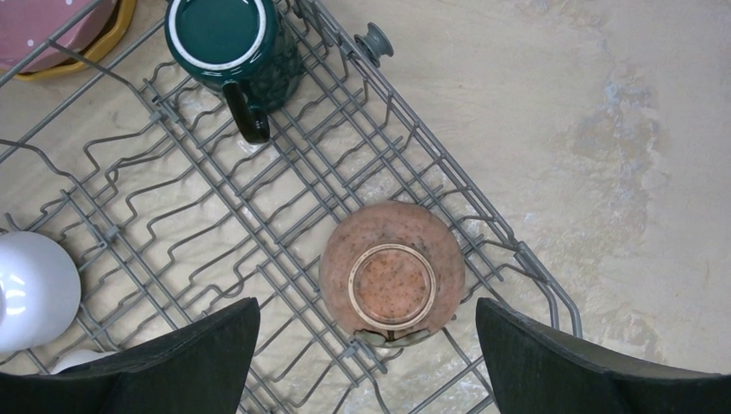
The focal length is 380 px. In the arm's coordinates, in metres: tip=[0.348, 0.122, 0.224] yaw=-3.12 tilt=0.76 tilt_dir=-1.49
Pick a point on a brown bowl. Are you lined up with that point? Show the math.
Brown bowl: pixel (391, 265)
Spot straight below the gripper: (377, 264)
Offset right in the image ≈ 0.011 m
Offset up in the image ≈ -0.001 m
Image right, in the arm's axes = (cos(yaw), sin(yaw)) = (cos(-3.12), sin(-3.12)) = (-1.000, -0.022)
Image up, in the arm's axes = (-sin(yaw), cos(yaw)) = (0.022, -1.000)
Move = offset right × image right + offset up × image up = 0.011 × (-1.000, -0.022) + (-0.001) × (0.022, -1.000) = (-0.011, 0.001) m
Goal = tip + move = (0.348, 0.122) + (-0.011, 0.001) = (0.337, 0.123) m
Distance to move = √((-0.011)² + 0.001²) = 0.011 m
Lined up (within 0.02 m)? 0.011 < 0.02, so yes
